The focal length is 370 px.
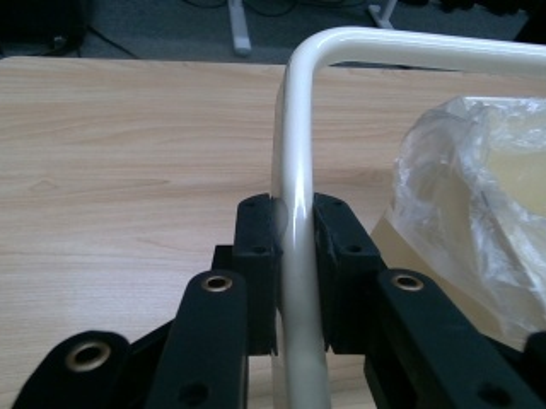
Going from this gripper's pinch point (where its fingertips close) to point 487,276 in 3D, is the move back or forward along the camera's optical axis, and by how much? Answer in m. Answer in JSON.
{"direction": "forward", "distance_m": 0.050}

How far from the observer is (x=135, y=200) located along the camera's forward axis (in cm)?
30.7

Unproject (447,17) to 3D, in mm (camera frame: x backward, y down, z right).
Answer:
(-2051, -1015, 946)

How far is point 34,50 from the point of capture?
1.226 m

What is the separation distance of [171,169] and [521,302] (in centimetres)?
27.2

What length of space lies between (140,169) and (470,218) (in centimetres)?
26.1

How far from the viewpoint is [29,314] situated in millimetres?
241

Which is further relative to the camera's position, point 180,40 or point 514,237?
point 180,40

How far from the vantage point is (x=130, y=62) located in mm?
406

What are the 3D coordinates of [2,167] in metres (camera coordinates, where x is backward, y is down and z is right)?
(-0.299, -0.031, -0.229)

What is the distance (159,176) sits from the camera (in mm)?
325

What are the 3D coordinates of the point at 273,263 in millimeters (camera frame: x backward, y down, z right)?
(-80, 13, 0)

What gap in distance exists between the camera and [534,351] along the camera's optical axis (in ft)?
0.197

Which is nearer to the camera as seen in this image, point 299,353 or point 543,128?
point 299,353

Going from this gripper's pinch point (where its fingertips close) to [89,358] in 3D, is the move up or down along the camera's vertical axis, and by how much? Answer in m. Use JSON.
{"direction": "down", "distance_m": 0.017}

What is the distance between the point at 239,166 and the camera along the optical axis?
1.145 feet

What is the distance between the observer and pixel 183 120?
0.370m

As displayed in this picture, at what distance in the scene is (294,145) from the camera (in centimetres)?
12.6

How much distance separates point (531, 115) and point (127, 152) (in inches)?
12.14

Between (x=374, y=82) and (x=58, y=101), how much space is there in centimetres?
35.9

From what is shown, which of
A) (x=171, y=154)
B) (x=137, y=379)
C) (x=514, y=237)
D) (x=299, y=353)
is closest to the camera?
(x=137, y=379)

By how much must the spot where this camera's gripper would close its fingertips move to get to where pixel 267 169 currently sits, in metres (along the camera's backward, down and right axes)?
(-0.239, -0.041, -0.010)

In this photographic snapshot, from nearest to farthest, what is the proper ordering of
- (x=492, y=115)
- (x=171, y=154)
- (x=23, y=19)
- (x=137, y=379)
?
1. (x=137, y=379)
2. (x=492, y=115)
3. (x=171, y=154)
4. (x=23, y=19)

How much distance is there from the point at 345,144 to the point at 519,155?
0.581 feet

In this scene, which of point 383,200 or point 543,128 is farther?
point 383,200

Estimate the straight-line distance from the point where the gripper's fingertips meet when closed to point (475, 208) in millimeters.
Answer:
108
